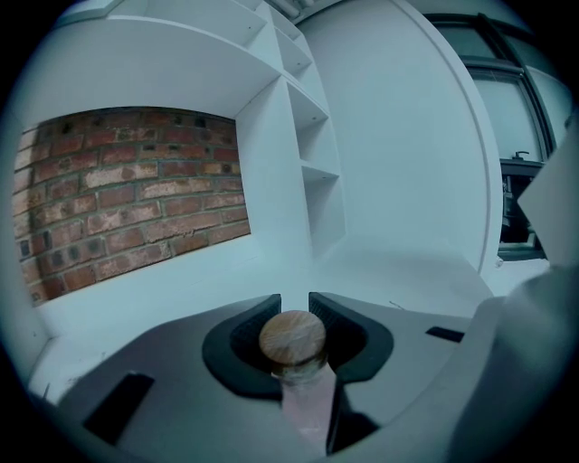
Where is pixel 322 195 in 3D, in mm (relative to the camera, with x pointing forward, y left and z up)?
(538, -129, 140)

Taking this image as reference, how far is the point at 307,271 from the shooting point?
30.3 cm

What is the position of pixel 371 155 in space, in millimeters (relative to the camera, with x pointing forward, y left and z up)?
(457, -319, 294)

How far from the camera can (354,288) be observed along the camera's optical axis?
0.704 ft

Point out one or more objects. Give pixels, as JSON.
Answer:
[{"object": "small bottle", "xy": [292, 336]}]

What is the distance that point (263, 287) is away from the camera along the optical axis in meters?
0.262

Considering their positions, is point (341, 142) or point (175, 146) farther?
point (341, 142)

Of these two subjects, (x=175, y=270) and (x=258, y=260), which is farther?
(x=258, y=260)

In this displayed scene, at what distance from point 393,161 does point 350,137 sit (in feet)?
0.653

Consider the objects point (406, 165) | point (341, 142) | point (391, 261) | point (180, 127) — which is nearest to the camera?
point (391, 261)

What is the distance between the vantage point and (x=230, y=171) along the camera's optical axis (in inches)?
18.25

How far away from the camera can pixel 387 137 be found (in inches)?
15.79

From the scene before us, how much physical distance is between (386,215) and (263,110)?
0.565 meters

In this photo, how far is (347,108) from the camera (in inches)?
17.37

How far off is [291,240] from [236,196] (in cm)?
29.8

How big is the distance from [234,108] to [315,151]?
1.103ft

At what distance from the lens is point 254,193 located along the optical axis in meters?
0.391

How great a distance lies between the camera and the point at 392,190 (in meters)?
0.452
